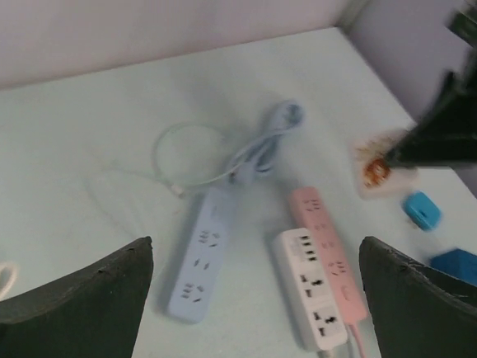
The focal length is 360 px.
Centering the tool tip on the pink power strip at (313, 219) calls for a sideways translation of 0.082 m right.
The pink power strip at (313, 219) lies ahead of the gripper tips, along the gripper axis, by 0.230 m.
